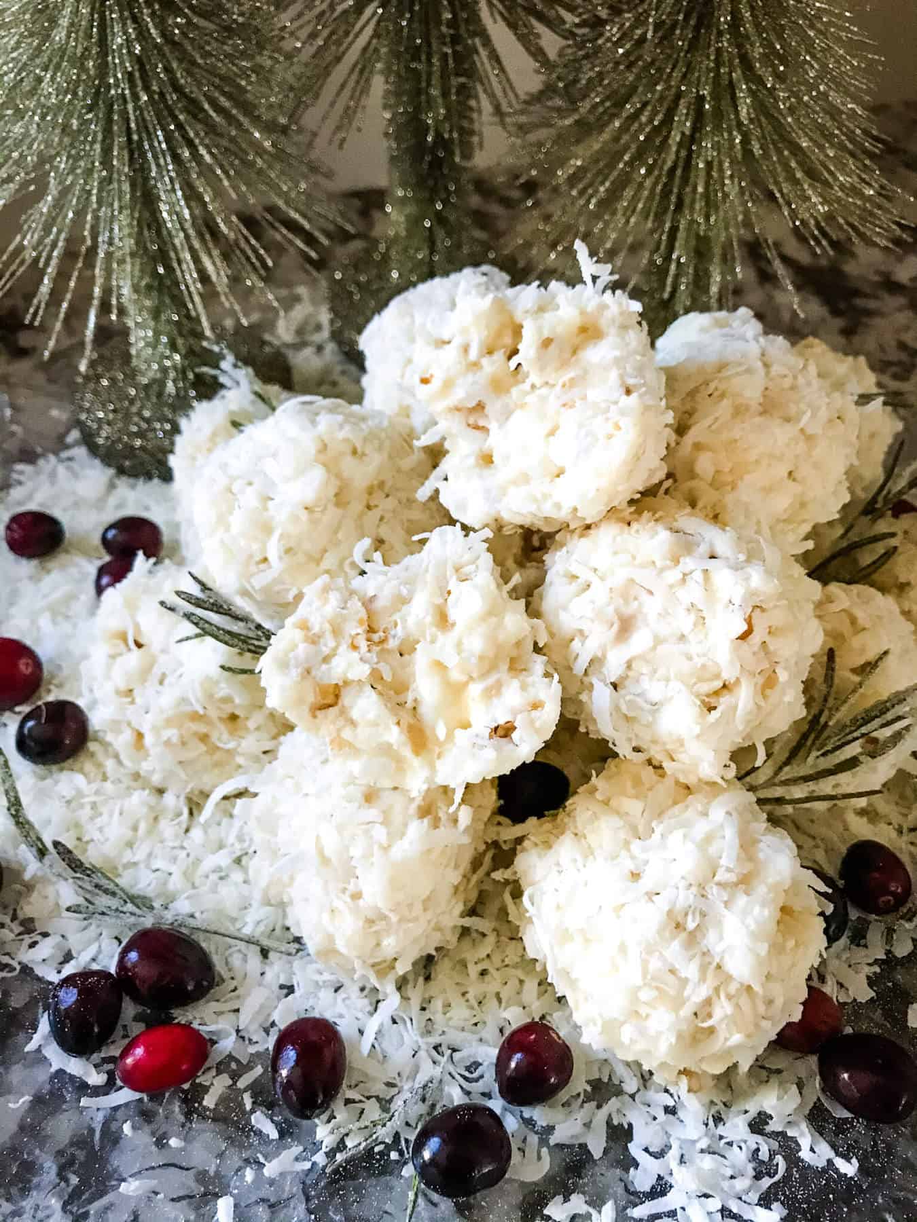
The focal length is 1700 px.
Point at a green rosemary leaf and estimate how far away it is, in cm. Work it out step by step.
Pixel: (818, 798)
Edges: (758, 803), (880, 792)
Span in the image = √((880 - 758)² + (803 - 792)²) = 122 px
Real span ≈ 2.2 cm
Distance = focal length · real span / span in the image = 1700 · 2.2 / 122 = 30.7 cm
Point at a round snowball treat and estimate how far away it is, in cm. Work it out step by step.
Pixel: (669, 919)
Edges: (568, 802), (769, 1039)
Span in the image = √((769 - 568)² + (1039 - 802)²) = 311 px
Real span ≈ 4.9 cm
Distance = focal length · real span / span in the image = 1700 · 4.9 / 311 = 26.8 cm
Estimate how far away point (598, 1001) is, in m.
0.27
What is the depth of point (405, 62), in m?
0.34
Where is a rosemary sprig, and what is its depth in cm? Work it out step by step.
Pixel: (217, 629)
Edges: (176, 590), (263, 653)
Span in the image = √((263 - 176)² + (653 - 590)²) = 107 px
Real span ≈ 1.9 cm
Distance = focal length · real span / span in the image = 1700 · 1.9 / 107 = 30.2 cm
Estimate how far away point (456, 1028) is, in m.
0.29
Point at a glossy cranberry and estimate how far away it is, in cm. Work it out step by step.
Pixel: (308, 1066)
Edges: (301, 1119), (314, 1018)
Span in the image = √((314 - 301)² + (1119 - 1018)²) = 102 px
Real span ≈ 1.7 cm
Distance = focal length · real span / span in the image = 1700 · 1.7 / 102 = 28.3 cm
